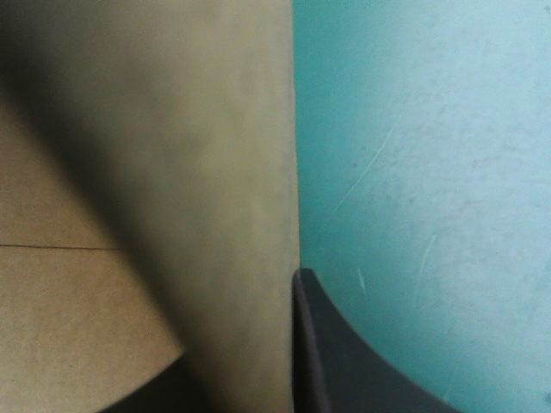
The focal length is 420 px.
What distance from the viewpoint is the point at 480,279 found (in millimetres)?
168

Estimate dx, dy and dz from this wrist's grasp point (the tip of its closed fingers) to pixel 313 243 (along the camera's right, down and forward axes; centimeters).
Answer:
(1.7, -0.6, 7.4)

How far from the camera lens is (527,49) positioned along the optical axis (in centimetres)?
19.2

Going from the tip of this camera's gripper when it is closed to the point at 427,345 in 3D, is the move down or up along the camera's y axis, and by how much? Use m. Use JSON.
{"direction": "down", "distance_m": 0.030}

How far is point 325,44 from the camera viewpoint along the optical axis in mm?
232

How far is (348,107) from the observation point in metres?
0.214

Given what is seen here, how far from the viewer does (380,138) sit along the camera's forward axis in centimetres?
20.2

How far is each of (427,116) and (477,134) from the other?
0.90 inches

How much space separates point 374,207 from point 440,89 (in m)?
0.065

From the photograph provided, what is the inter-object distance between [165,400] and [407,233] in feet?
0.470

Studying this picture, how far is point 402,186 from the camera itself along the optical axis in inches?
7.53

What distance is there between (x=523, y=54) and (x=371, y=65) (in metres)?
0.067

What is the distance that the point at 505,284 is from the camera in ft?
0.540

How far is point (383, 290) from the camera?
17.9cm

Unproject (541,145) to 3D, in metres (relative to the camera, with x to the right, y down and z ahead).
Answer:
(0.110, -0.017, 0.176)

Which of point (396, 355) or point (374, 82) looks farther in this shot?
point (374, 82)

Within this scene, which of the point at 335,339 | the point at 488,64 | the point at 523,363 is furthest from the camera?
the point at 488,64

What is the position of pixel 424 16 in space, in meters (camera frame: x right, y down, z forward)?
(0.076, -0.086, 0.216)

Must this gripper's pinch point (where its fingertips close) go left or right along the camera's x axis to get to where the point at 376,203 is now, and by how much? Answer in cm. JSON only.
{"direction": "right", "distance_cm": 4.5}

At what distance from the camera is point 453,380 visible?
161 mm

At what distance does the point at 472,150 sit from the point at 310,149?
0.073m

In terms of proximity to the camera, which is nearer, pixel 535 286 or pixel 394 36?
pixel 535 286

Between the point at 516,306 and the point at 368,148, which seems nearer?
the point at 516,306

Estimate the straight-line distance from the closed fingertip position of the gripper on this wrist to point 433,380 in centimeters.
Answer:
8.3

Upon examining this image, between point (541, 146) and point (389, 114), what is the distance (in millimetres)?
64

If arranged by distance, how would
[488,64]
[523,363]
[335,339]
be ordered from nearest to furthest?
[335,339] < [523,363] < [488,64]

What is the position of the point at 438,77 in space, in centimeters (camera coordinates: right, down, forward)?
(7.7, -5.1, 20.2)
